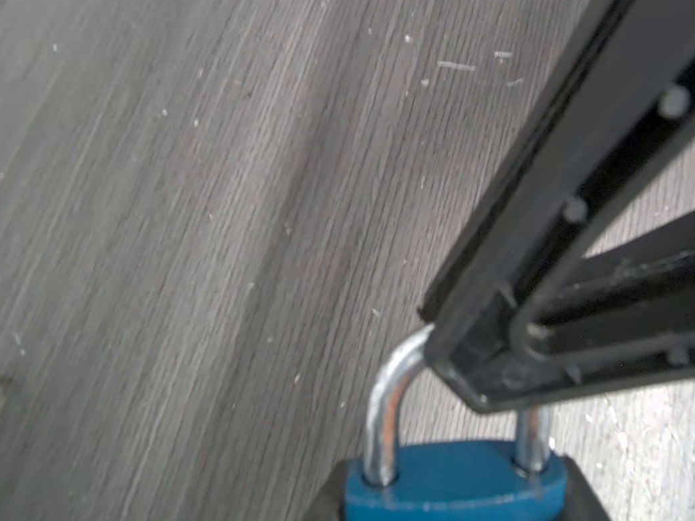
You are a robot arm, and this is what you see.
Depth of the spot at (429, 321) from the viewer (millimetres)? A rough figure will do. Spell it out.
seventy-one millimetres
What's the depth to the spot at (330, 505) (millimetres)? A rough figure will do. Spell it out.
eighty-three millimetres
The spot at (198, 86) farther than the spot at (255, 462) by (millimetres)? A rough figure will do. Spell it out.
thirty millimetres
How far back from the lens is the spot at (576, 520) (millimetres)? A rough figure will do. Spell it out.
seventy millimetres
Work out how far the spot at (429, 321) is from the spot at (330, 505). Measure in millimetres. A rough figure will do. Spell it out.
thirty-six millimetres
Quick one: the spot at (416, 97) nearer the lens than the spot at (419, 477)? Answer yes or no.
no
